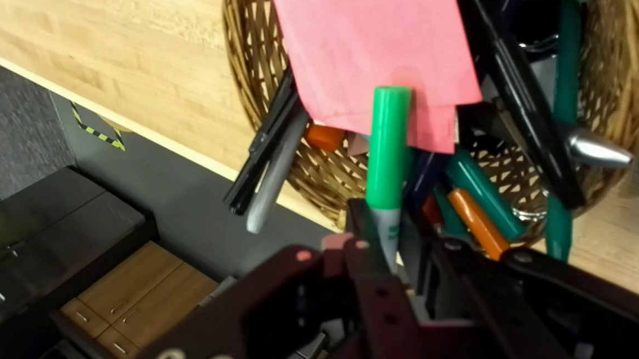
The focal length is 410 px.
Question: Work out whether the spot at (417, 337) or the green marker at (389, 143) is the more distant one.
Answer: Farther: the green marker at (389, 143)

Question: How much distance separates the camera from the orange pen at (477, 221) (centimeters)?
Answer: Roughly 16.6cm from the viewpoint.

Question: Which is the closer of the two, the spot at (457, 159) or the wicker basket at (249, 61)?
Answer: Looks like the spot at (457, 159).

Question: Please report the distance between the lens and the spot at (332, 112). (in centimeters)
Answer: The spot at (332, 112) sits about 17.3cm away.

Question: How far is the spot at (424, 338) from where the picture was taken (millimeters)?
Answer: Maybe 86mm.

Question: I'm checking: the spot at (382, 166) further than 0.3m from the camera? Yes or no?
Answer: no

